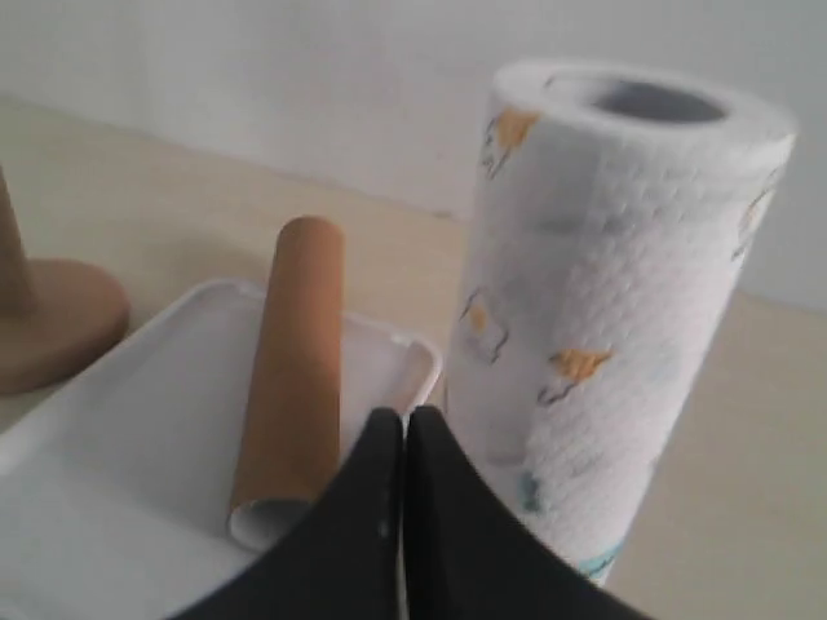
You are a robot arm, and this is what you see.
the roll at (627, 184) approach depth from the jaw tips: 48 mm
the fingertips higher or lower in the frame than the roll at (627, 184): lower
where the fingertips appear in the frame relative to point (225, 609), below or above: above
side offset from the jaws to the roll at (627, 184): 52 mm right
